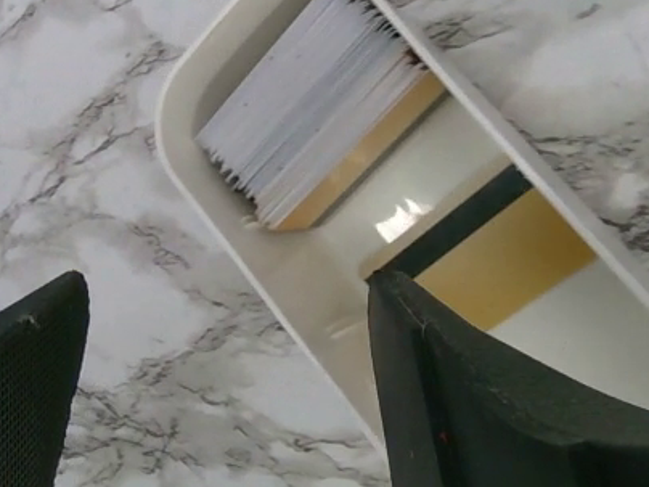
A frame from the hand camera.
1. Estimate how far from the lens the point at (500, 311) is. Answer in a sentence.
It's 298 millimetres away.
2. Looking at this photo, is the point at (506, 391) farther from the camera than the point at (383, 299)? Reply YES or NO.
NO
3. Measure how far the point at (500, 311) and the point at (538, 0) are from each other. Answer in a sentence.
I get 128 millimetres.
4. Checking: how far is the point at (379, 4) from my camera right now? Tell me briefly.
226 millimetres, roughly.
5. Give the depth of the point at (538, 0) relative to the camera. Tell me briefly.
Looks like 285 millimetres.
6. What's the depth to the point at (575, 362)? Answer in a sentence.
Its depth is about 291 millimetres.
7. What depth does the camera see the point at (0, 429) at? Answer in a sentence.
The point at (0, 429) sits about 95 millimetres away.
